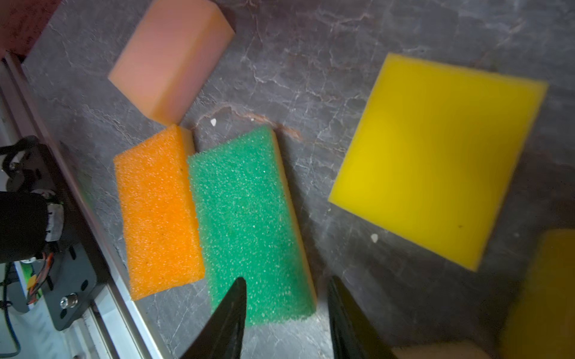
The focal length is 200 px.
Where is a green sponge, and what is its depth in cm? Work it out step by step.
Pixel: (250, 237)
Opposite edges: (200, 242), (296, 218)
Size in the image = sqrt((296 - 200)^2 + (242 - 218)^2) = 99 px
True size ≈ 7.2 cm
Depth = focal length * true size / size in the image = 200 * 7.2 / 99 = 14.5 cm
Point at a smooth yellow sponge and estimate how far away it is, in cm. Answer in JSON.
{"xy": [424, 176], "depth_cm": 10.1}
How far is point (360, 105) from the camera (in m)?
0.143
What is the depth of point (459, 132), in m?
0.099
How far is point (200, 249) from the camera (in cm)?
14.6
